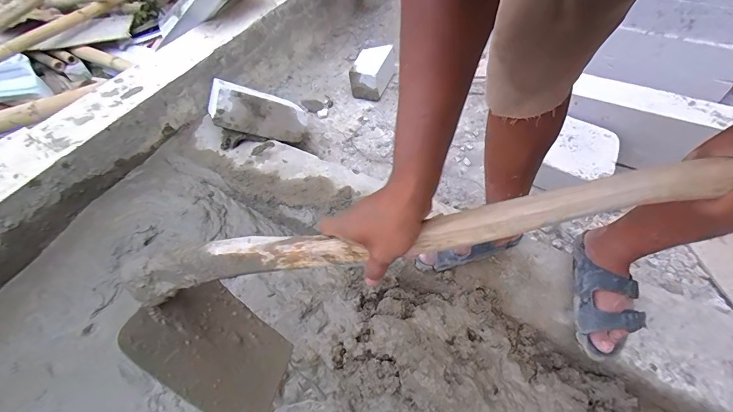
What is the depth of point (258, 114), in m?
0.913
